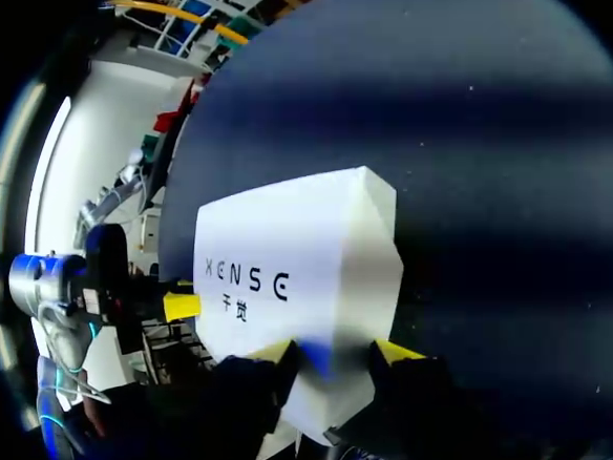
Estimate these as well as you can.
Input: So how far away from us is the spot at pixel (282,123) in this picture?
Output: 8.6 inches
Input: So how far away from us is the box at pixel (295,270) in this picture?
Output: 4.3 inches
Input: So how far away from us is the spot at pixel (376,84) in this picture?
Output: 5.8 inches
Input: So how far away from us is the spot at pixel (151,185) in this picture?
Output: 40.4 inches
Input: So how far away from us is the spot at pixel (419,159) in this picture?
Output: 4.7 inches
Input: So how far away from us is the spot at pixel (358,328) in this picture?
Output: 3.7 inches
